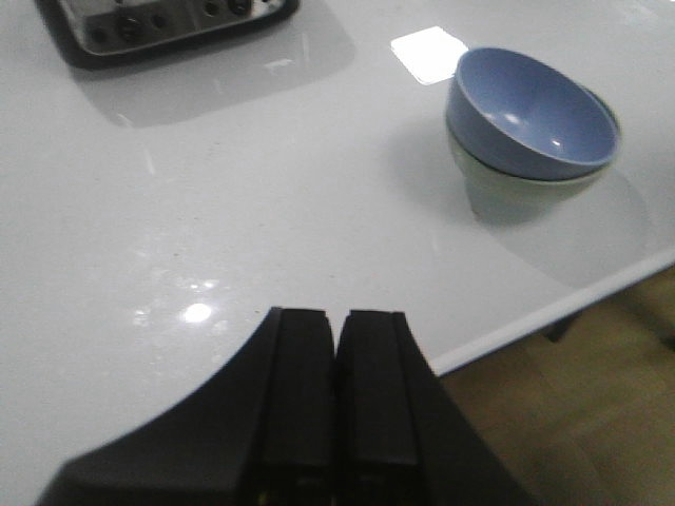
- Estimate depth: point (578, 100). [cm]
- About 43 centimeters
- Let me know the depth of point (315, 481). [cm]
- About 7 centimeters
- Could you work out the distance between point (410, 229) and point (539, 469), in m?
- About 0.82 meters
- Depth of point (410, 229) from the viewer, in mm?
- About 418 millimeters
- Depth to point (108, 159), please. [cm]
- About 48 centimeters
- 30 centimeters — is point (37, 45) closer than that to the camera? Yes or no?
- No
